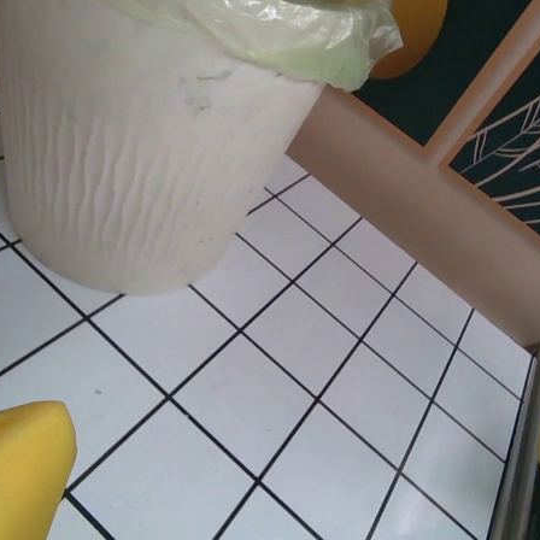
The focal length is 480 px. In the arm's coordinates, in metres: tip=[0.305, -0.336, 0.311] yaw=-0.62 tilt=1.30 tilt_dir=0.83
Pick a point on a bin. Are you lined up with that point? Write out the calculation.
Bin: pixel (146, 142)
Where the gripper would land if it went straight down: below the image
Error right in the image ≈ -0.064 m
Error up in the image ≈ 0.219 m
Image right, in the arm's axes = (cos(yaw), sin(yaw)) = (cos(-0.62), sin(-0.62)) = (0.814, -0.581)
Image up, in the arm's axes = (-sin(yaw), cos(yaw)) = (0.581, 0.814)
Move = error right * image right + error up * image up = -0.064 * (0.814, -0.581) + 0.219 * (0.581, 0.814) = (0.075, 0.215) m
New position = tip + move = (0.305, -0.336) + (0.075, 0.215) = (0.380, -0.121) m
Length of the move = sqrt(0.075^2 + 0.215^2) = 0.228 m
Lined up (within 0.02 m)? 0.228 >= 0.02, so no
